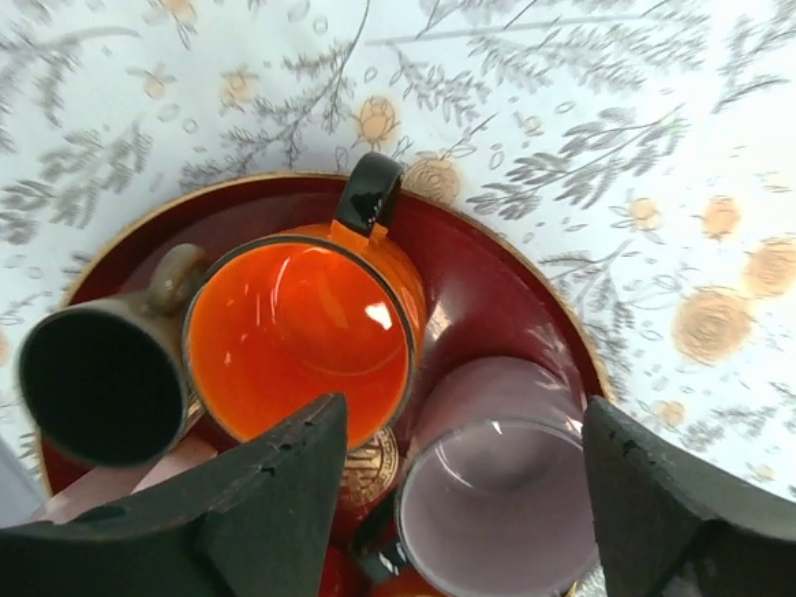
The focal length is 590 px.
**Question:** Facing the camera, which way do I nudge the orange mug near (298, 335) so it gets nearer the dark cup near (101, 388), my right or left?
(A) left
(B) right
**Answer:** (B)

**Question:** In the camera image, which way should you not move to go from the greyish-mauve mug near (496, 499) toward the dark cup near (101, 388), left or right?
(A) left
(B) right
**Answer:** (B)

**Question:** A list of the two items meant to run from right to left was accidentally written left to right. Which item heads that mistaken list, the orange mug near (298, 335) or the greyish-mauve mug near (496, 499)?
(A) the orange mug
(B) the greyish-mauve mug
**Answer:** (A)

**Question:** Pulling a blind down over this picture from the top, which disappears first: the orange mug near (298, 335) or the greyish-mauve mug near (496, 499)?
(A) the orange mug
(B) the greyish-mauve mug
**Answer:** (A)

